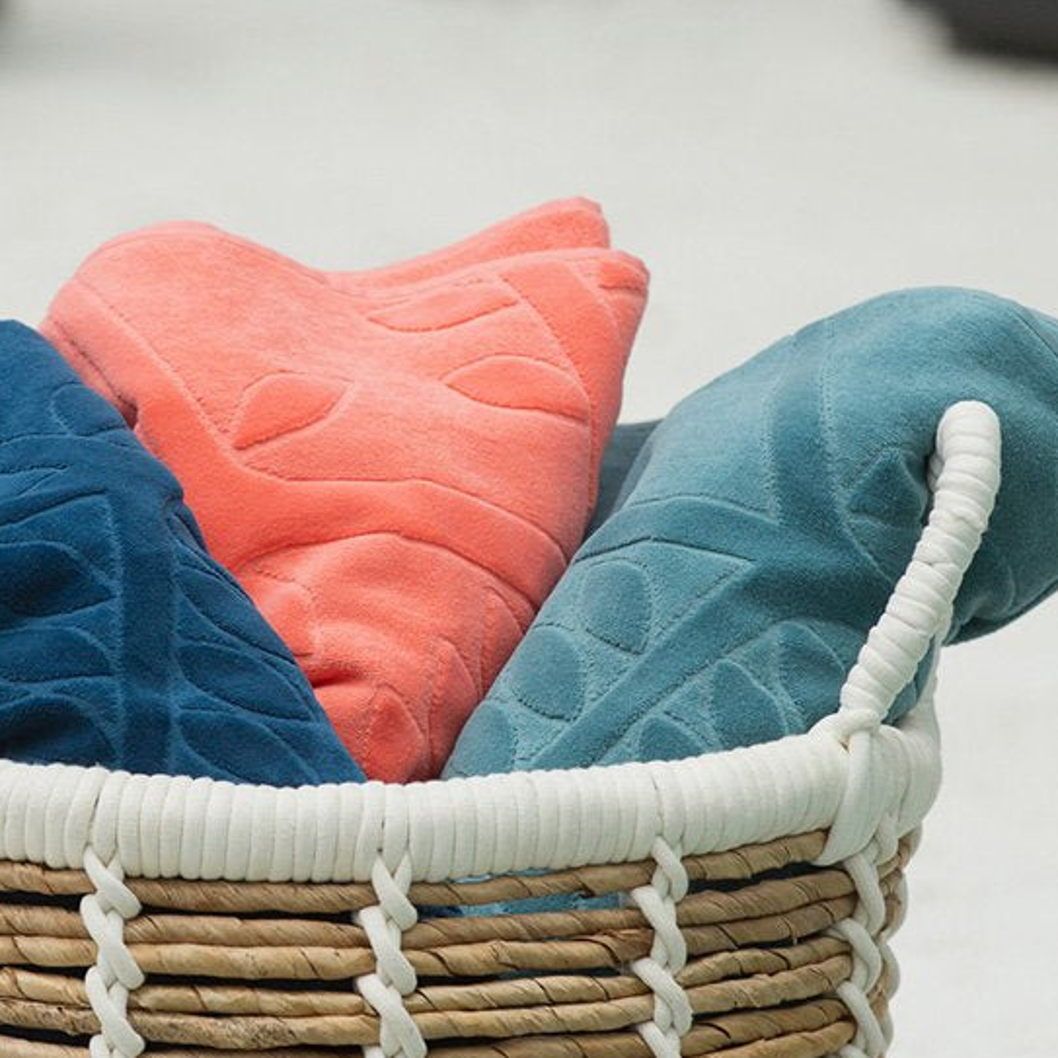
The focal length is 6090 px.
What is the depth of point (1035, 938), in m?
2.780
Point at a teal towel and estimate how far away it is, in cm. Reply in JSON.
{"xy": [811, 532], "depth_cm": 220.7}
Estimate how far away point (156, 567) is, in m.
2.183
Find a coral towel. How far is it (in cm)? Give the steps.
Location: (373, 443)
Edges: (129, 236), (550, 587)
Size in the image = √((550 − 129)² + (587 − 236)²) = 548 px
Actual size ≈ 20.8 cm
Depth = focal length × actual size / size in the image = 6090 × 20.8 / 548 = 231.2 cm
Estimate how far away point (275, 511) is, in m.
2.284
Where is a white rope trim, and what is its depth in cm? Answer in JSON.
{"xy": [349, 813], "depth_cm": 207.0}
